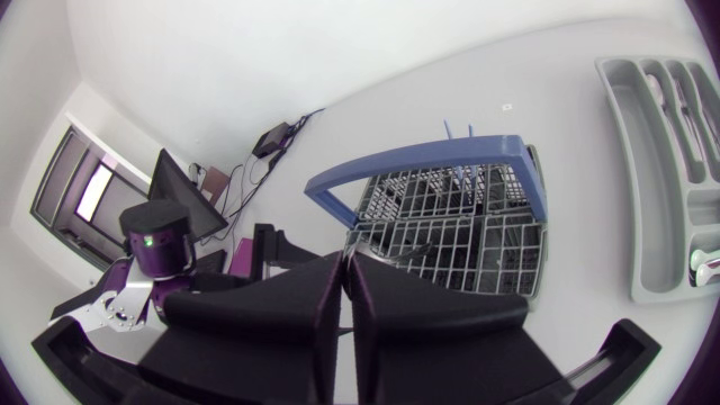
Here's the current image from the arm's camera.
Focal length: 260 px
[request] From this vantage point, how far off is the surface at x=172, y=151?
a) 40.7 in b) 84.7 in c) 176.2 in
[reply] b) 84.7 in
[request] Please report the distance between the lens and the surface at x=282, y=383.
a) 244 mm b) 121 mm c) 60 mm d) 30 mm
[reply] d) 30 mm
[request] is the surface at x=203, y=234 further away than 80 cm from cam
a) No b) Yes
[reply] b) Yes
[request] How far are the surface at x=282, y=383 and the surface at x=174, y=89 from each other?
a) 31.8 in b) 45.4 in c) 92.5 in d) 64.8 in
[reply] d) 64.8 in
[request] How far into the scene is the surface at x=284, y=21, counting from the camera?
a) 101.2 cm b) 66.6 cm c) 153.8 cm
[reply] b) 66.6 cm
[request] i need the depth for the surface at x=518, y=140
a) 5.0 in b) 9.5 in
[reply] a) 5.0 in
